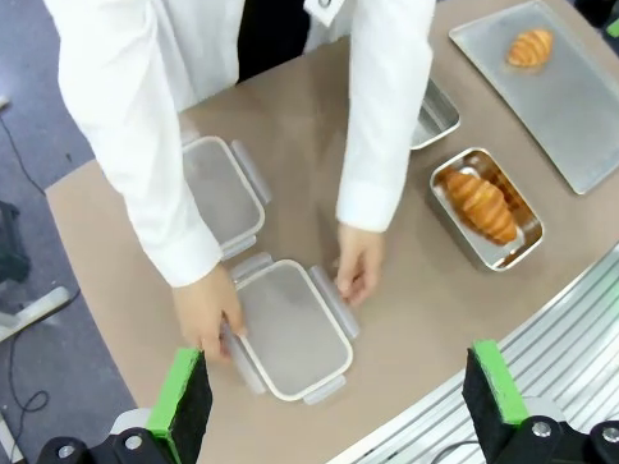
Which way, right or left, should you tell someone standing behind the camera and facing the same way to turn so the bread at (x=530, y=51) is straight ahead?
right
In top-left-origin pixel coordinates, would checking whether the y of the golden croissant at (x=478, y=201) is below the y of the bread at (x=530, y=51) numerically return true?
no
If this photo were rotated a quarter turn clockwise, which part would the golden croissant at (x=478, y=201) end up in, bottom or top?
bottom
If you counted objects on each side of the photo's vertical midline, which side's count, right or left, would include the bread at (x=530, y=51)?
right
